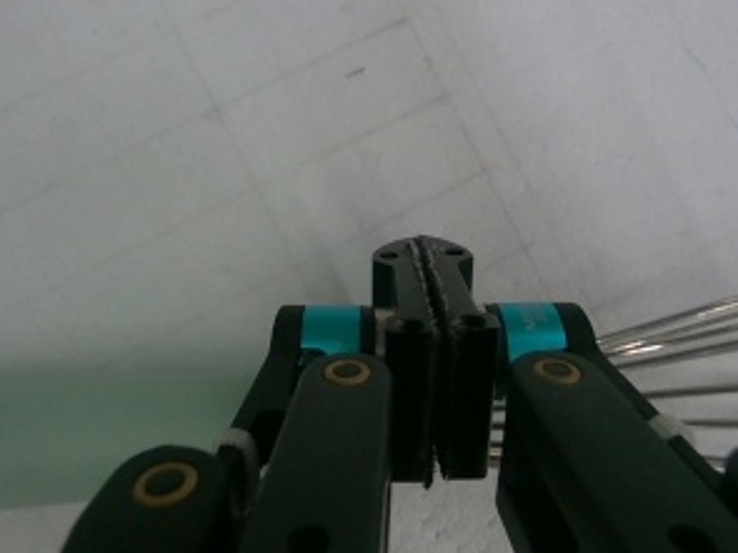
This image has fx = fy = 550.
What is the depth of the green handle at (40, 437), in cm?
11.2
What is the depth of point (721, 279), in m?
0.127
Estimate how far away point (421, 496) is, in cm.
11.9
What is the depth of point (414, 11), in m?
0.121
